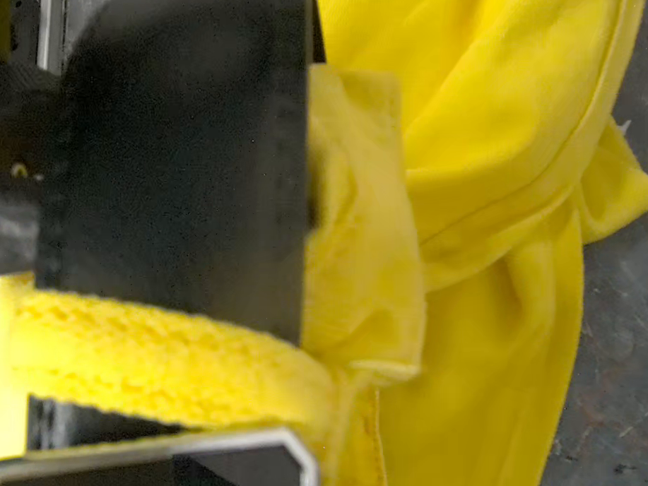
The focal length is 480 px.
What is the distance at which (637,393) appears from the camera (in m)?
0.26

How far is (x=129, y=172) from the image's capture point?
2.41 inches

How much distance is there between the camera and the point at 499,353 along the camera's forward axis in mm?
253

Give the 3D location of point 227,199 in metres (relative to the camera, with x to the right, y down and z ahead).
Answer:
(-0.013, -0.005, 0.062)

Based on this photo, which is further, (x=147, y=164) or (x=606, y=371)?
(x=606, y=371)

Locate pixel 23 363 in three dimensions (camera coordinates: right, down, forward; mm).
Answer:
(-37, 14, 50)

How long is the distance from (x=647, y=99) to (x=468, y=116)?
11.7 cm

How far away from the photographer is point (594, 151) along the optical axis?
0.29 metres

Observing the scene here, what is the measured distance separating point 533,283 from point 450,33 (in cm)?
11.4

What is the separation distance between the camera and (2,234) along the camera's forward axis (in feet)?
0.20

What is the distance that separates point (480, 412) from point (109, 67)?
0.754ft

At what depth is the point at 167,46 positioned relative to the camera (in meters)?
0.07

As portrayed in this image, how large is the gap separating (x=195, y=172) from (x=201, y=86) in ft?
0.04

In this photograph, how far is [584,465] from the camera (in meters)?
0.25

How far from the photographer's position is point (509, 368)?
0.25m

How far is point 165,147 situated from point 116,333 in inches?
1.00

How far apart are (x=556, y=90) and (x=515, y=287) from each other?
0.08 meters

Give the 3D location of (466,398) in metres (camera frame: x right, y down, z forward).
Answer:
(0.063, 0.070, 0.249)

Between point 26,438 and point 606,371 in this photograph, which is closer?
point 26,438

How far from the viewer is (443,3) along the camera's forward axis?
0.27m

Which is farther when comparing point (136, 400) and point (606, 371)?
point (606, 371)
